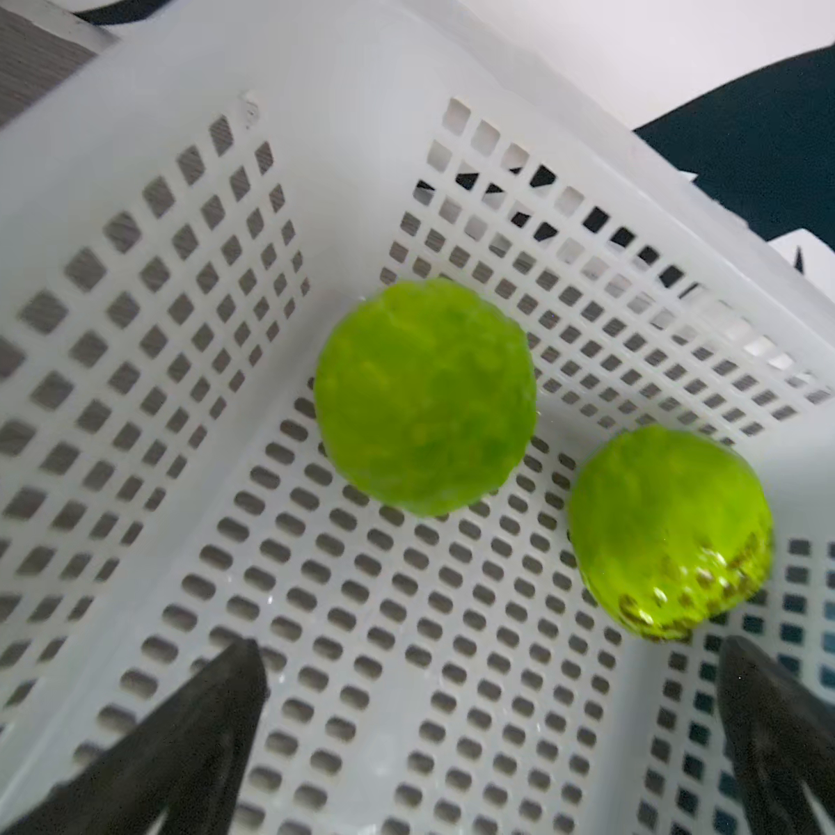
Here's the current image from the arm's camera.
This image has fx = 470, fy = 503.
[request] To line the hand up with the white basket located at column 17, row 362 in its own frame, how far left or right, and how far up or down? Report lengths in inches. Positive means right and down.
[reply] [-3.5, -2.1]
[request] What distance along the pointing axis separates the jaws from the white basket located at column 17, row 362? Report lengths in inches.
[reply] 0.8
